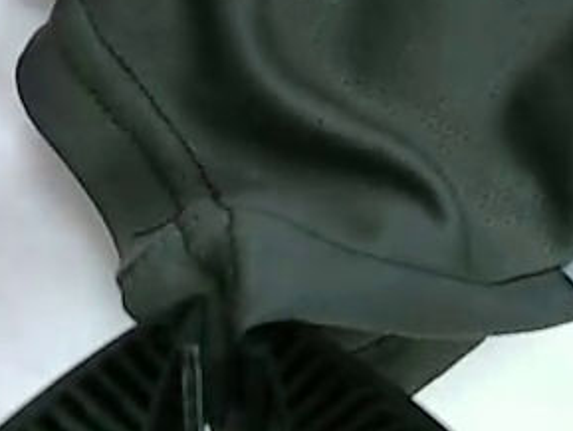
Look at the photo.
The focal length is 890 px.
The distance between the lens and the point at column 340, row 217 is 0.152 m.
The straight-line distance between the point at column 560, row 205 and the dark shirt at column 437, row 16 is 0.040 m.
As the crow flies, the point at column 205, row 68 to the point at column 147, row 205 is 0.026 m.
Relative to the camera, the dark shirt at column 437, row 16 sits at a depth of 0.153 m.
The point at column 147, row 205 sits 0.158 m from the camera.
